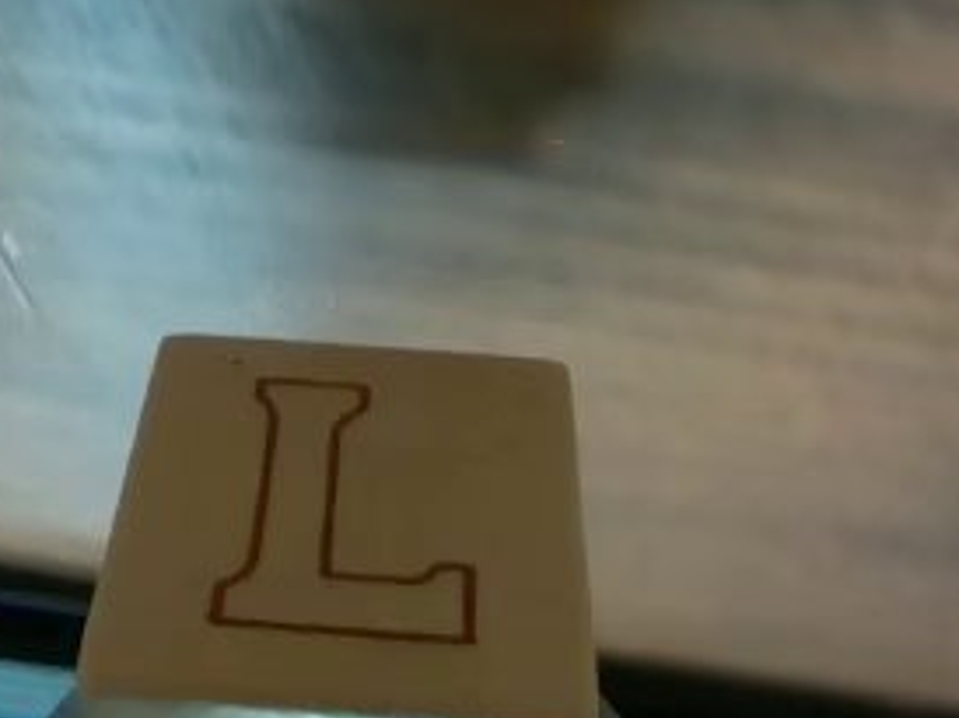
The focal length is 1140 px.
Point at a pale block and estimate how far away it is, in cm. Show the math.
Location: (334, 670)
Opposite edges: (97, 602), (589, 637)
Span in pixels = √((589 - 97)² + (637 - 602)²) = 493 px
Real span ≈ 3.1 cm
Distance = focal length × real span / span in pixels = 1140 × 3.1 / 493 = 7.2 cm
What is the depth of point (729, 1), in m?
0.08
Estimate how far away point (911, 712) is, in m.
0.27
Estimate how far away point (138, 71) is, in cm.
9.6
